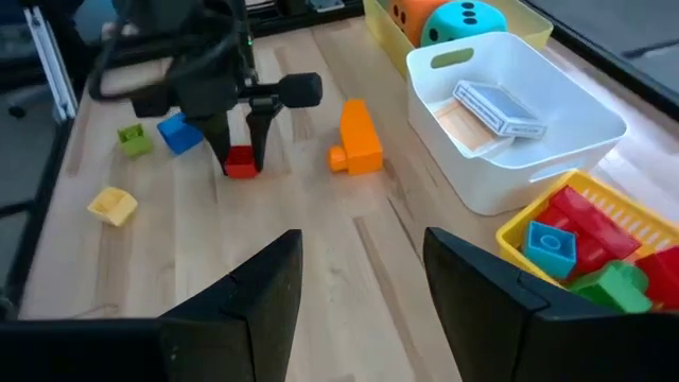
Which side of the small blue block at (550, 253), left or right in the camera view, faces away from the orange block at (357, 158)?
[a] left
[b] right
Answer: b
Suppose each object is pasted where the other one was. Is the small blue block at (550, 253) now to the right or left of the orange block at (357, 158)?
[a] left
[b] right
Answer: a
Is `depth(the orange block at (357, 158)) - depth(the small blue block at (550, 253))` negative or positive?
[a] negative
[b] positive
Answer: b
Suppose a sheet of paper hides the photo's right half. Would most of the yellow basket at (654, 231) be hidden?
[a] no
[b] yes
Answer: b
